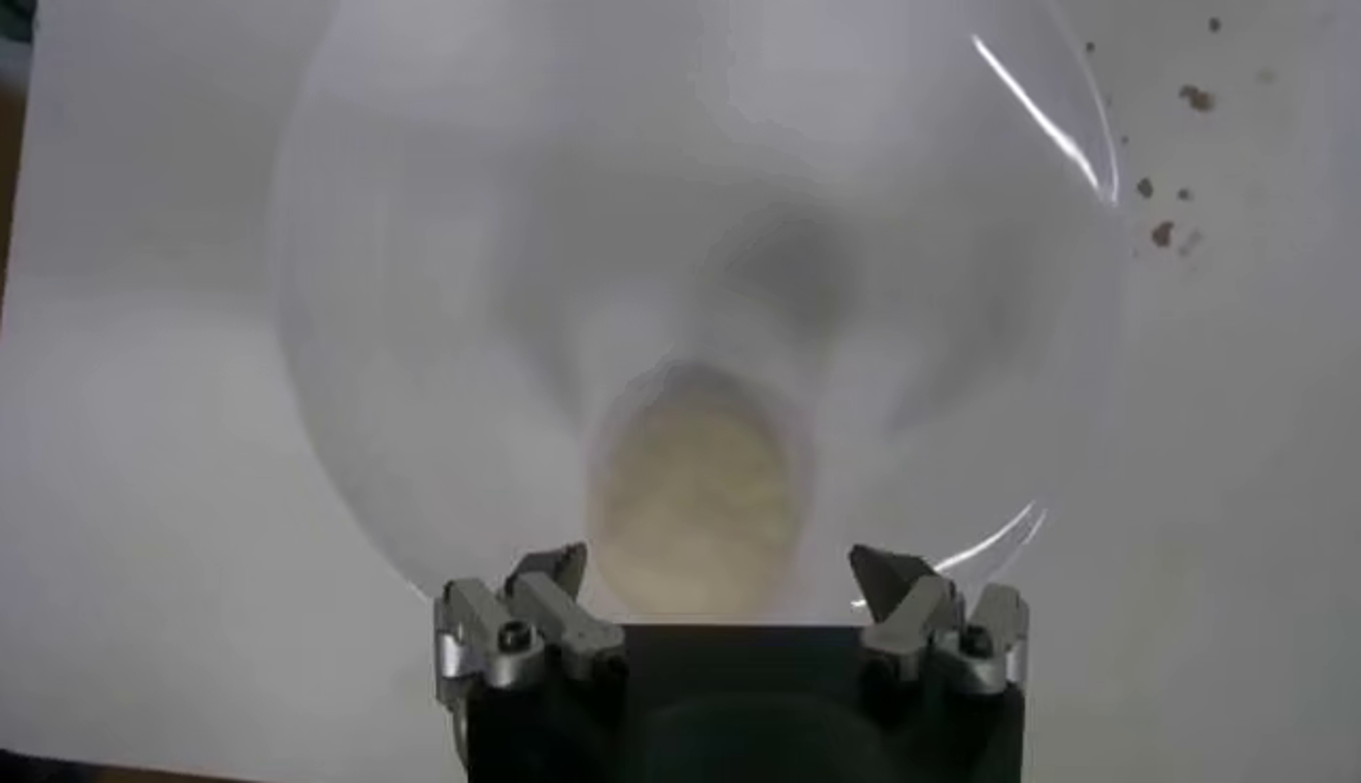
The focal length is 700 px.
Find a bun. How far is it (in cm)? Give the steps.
Location: (696, 496)
Opposite edges: (609, 469), (787, 555)
Span in pixels = √((787 - 609)² + (555 - 469)²) = 198 px
Real span ≈ 8.1 cm
Distance from the camera = focal length · real span / span in pixels = 700 · 8.1 / 198 = 28.6 cm
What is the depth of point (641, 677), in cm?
14.1
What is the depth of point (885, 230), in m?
0.28
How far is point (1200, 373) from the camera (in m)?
0.30
